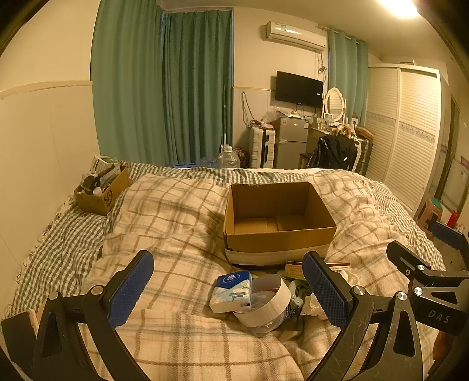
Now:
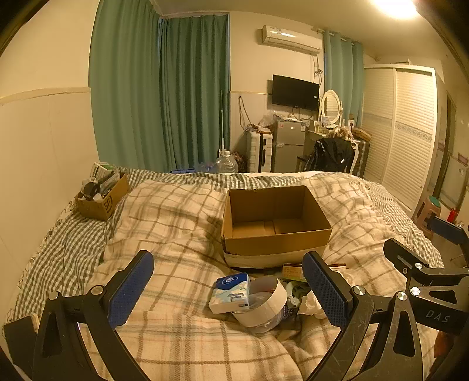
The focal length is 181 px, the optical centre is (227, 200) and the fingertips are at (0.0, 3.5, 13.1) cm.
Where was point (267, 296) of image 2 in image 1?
[270, 296]
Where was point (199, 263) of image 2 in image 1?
[200, 259]
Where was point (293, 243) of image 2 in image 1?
[296, 241]
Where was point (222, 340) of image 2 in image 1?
[223, 341]
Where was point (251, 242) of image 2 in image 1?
[254, 239]
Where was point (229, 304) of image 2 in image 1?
[230, 304]
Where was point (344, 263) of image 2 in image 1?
[348, 263]
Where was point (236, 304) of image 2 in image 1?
[237, 304]
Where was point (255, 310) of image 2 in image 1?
[258, 310]
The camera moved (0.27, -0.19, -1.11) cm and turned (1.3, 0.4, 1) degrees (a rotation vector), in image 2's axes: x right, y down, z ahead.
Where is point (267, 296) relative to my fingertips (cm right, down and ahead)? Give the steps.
Same point in image 1: (270, 296)
Lens distortion: too large to triangulate
Depth ~ 22.0 cm
Right of the camera ~ 5.5 cm
Down from the camera ~ 13.3 cm
From the fingertips = (right, down, depth) - fingertips = (5.5, 13.3, 22.0) - (0.0, 3.5, 13.1) = (5.5, 9.8, 8.9) cm
Between the fingers? no
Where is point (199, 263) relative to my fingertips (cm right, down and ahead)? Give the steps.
Same point in image 1: (200, 259)
Lens distortion: small
Corrected for the turn = (200, 259) rotated by (-1.3, -0.4, -1) degrees = (200, 264)
Parallax in x = 200 - 199 = 1 px, too small to triangulate
Depth ~ 31.8 cm
Right of the camera ~ -5.1 cm
Down from the camera ~ 11.6 cm
From the fingertips = (right, down, depth) - fingertips = (-5.1, 11.6, 31.8) - (0.0, 3.5, 13.1) = (-5.1, 8.1, 18.7) cm
Between the fingers? no
